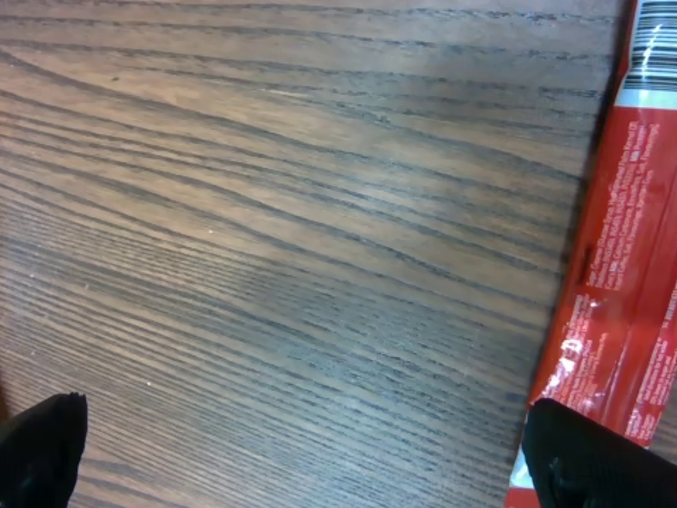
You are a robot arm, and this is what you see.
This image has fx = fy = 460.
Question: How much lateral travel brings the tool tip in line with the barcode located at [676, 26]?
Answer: right by 0.080 m

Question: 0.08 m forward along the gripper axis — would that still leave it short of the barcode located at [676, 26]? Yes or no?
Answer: no

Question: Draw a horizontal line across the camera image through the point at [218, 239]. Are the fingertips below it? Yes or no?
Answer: yes

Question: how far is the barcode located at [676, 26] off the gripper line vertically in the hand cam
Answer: up by 0.075 m

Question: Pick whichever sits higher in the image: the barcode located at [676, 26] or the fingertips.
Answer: the barcode located at [676, 26]

